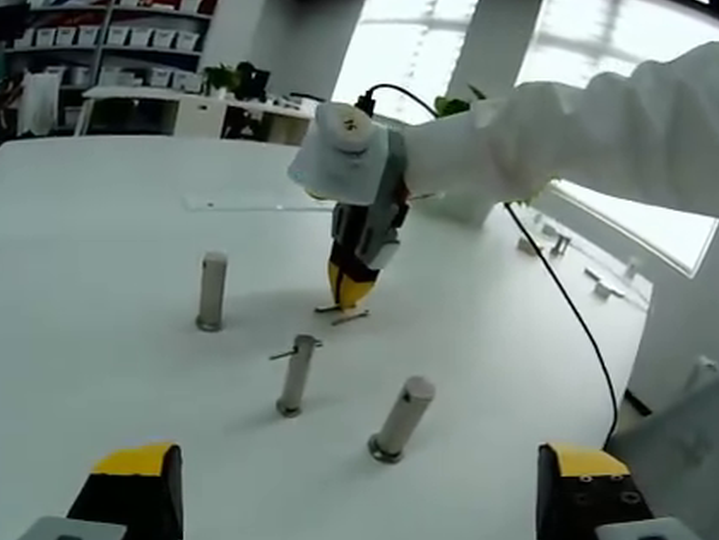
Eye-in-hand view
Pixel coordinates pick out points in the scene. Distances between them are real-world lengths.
Euclidean the point at x=271, y=414–the point at x=538, y=175 - 0.264 metres.
camera range to the point at x=538, y=175 - 0.250 metres.
more remote of the point at x=377, y=283 and the point at x=53, y=424 - The point at x=377, y=283.
front-most of the point at x=273, y=64, the point at x=67, y=321 - The point at x=67, y=321.
